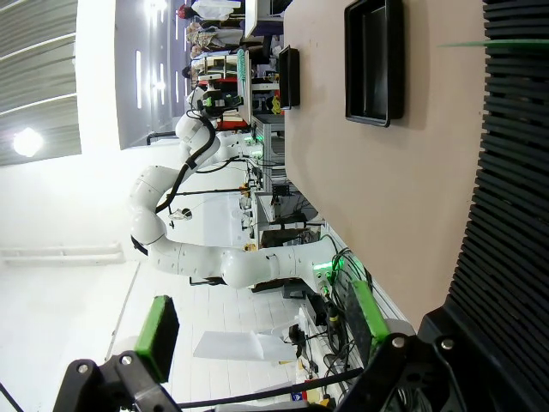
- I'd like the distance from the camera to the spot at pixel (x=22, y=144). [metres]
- 2.469 m
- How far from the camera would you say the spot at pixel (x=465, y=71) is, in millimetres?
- 239 mm
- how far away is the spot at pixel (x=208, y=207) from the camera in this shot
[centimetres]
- 280.5 cm
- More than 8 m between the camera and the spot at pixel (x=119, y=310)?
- no
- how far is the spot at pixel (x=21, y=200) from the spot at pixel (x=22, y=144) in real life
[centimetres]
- 185.8 cm
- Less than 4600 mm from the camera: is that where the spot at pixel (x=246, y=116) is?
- yes
